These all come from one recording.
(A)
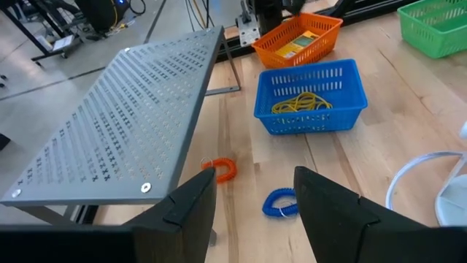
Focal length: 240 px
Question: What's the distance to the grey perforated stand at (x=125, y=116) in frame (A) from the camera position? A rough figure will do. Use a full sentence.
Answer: Relative to the camera, the grey perforated stand at (x=125, y=116) in frame (A) sits at a depth of 30 cm.

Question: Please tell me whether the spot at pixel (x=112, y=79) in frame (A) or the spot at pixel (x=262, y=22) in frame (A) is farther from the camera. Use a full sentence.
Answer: Comparing the spot at pixel (x=112, y=79) in frame (A) with the spot at pixel (x=262, y=22) in frame (A), the object at greater depth is the spot at pixel (x=262, y=22) in frame (A).

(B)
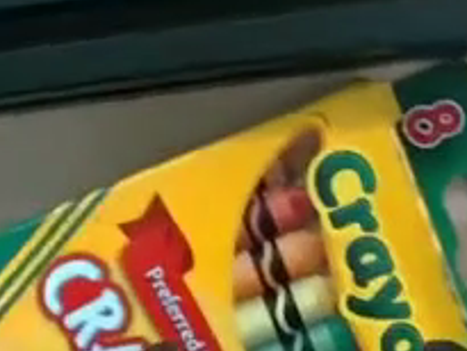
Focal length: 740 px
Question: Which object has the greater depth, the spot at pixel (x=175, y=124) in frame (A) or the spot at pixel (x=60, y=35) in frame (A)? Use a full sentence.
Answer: Of the spot at pixel (x=175, y=124) in frame (A) and the spot at pixel (x=60, y=35) in frame (A), the camera is farther from the spot at pixel (x=60, y=35) in frame (A).

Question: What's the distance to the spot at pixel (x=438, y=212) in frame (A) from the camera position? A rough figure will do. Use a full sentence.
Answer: The distance from the camera to the spot at pixel (x=438, y=212) in frame (A) is 25 cm.

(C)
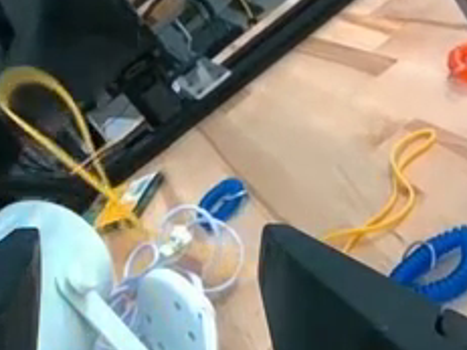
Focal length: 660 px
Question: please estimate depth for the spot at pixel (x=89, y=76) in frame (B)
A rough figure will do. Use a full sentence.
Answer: The z-distance from the camera to the spot at pixel (x=89, y=76) in frame (B) is 12 cm.

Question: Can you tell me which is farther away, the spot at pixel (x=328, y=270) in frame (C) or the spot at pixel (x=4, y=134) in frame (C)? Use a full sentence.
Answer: For the spot at pixel (x=328, y=270) in frame (C) versus the spot at pixel (x=4, y=134) in frame (C), the deeper object is the spot at pixel (x=4, y=134) in frame (C).

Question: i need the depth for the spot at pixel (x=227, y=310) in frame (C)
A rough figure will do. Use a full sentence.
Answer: The spot at pixel (x=227, y=310) in frame (C) lies at roughly 45 cm from the camera.

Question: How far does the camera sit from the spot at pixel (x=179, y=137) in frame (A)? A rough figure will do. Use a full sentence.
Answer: Measured from the camera, the spot at pixel (x=179, y=137) in frame (A) is 25 cm away.

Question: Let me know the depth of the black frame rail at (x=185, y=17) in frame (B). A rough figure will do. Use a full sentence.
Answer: From where the picture was taken, the black frame rail at (x=185, y=17) in frame (B) is about 12 cm away.

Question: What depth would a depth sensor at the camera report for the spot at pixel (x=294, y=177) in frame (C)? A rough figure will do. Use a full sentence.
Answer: The camera sees the spot at pixel (x=294, y=177) in frame (C) at a depth of 54 cm.

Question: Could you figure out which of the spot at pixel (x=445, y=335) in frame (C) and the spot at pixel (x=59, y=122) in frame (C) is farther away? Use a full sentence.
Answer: When the spot at pixel (x=445, y=335) in frame (C) and the spot at pixel (x=59, y=122) in frame (C) are compared by camera distance, the farther is the spot at pixel (x=59, y=122) in frame (C).

